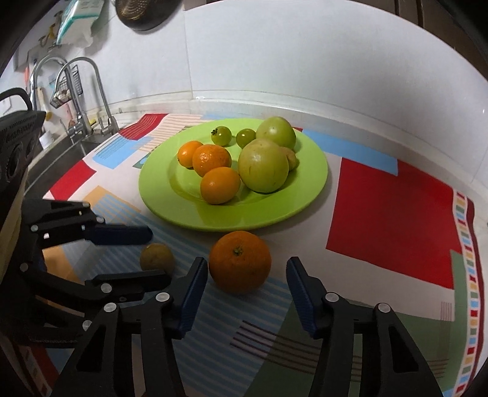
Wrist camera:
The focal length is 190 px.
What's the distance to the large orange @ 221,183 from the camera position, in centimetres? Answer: 15.6 cm
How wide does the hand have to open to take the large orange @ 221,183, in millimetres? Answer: 37 mm
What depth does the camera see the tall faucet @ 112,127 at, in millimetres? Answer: 358 mm
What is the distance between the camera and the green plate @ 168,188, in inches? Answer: 7.3 in
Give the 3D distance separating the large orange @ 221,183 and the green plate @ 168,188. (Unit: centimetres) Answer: 6.7 cm
